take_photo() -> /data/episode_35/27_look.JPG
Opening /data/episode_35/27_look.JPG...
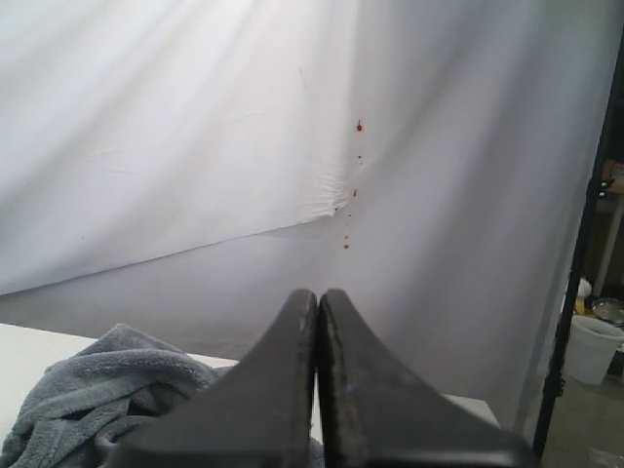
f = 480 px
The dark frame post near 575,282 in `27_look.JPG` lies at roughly 95.1cm from the camera.
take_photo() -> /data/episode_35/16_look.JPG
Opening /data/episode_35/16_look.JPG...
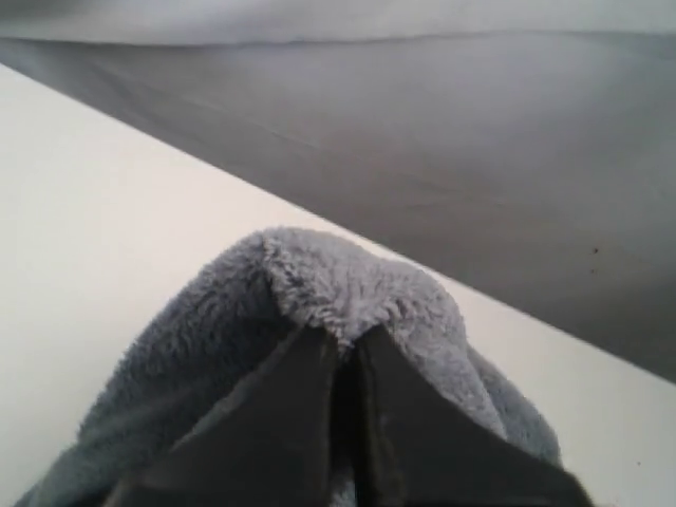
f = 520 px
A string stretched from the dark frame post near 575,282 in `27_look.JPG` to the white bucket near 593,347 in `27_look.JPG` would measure 186.4cm.
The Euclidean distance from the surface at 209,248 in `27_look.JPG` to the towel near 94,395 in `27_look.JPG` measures 55.4cm.
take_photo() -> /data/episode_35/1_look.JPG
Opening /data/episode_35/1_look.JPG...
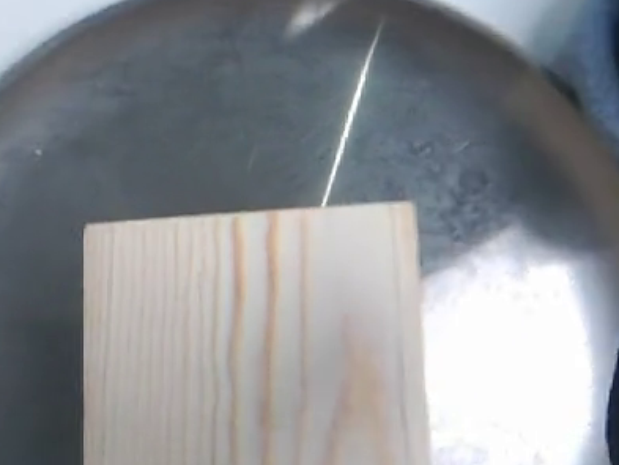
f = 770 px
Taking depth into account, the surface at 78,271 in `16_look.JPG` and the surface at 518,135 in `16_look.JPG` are 51.3cm apart.
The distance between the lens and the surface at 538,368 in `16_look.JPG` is 40.0cm.
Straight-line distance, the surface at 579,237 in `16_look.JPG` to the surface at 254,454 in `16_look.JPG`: 72.4cm.
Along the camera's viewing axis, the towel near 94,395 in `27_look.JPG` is 46.3cm out.
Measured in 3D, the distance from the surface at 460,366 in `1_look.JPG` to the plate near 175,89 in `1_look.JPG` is 13.4cm.
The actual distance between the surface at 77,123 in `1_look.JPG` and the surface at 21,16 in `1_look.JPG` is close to 4.6cm.
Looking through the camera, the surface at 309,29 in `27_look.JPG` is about 91.9cm away.
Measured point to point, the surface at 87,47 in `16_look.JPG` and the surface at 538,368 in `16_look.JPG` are 80.0cm apart.
